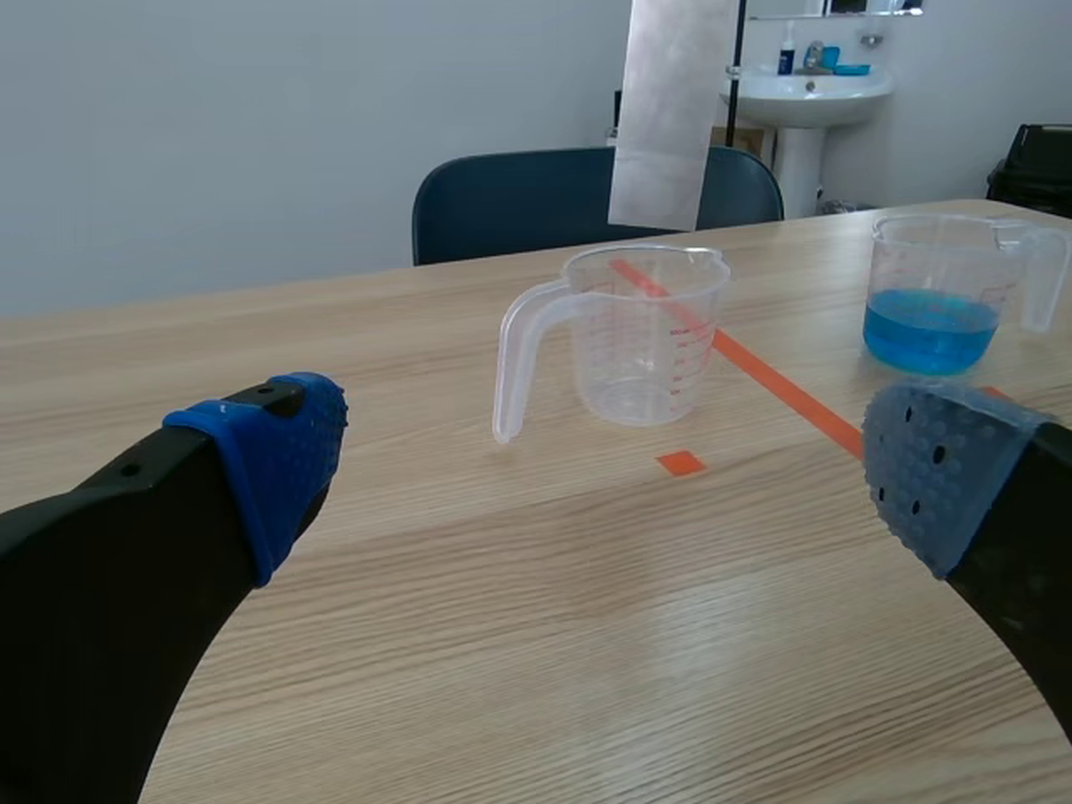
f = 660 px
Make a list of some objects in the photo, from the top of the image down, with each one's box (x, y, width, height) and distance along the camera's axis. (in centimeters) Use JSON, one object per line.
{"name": "blue soap bottle", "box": [777, 20, 19, 55], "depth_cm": 219.5}
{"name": "blue cup", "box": [821, 45, 20, 25], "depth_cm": 221.0}
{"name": "white pedestal sink", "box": [737, 69, 156, 149], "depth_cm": 213.8}
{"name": "dark blue chair", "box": [412, 147, 372, 118], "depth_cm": 75.3}
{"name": "clear plastic measuring cup", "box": [864, 214, 208, 161], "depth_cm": 40.7}
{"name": "clear plastic measuring cup", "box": [492, 245, 238, 199], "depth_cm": 33.0}
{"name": "orange tape", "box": [657, 451, 50, 26], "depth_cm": 36.0}

